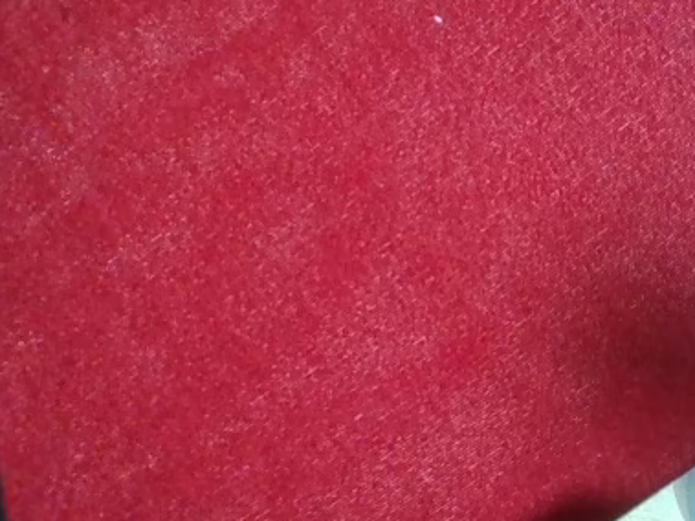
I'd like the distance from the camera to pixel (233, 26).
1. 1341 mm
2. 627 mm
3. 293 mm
3
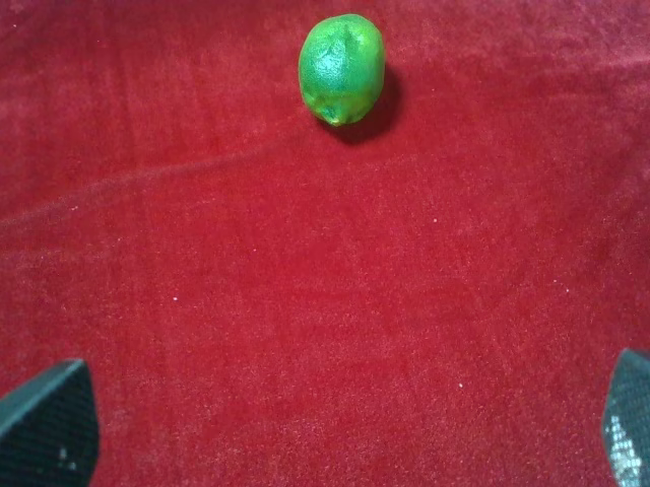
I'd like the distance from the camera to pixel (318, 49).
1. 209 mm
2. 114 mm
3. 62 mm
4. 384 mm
4
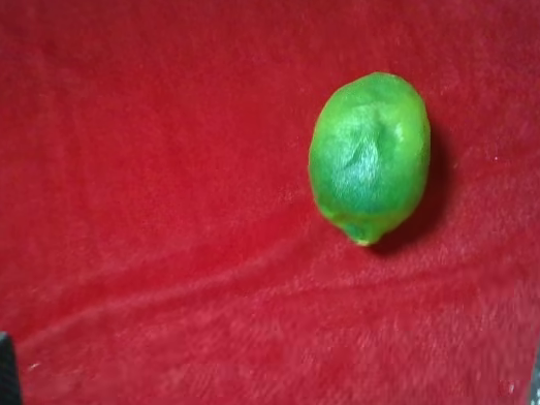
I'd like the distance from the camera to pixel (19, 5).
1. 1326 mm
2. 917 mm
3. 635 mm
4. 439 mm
4
